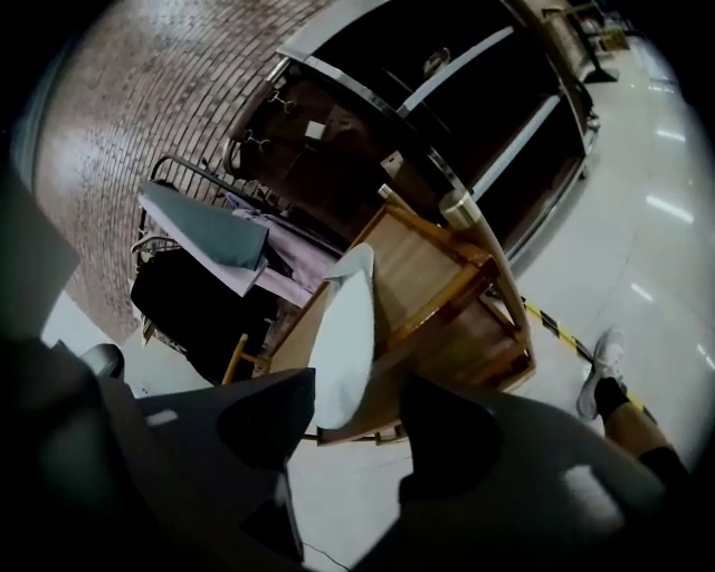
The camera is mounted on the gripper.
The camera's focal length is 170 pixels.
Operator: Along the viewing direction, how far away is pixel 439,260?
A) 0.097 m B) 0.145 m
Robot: B) 0.145 m
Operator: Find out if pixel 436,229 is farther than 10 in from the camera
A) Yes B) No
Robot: B) No
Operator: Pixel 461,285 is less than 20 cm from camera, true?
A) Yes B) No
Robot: A) Yes
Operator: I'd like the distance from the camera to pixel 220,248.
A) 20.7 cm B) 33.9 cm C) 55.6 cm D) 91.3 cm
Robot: B) 33.9 cm
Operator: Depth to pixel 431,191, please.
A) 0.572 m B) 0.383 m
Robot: B) 0.383 m
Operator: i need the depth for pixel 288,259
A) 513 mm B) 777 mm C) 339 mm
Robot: A) 513 mm
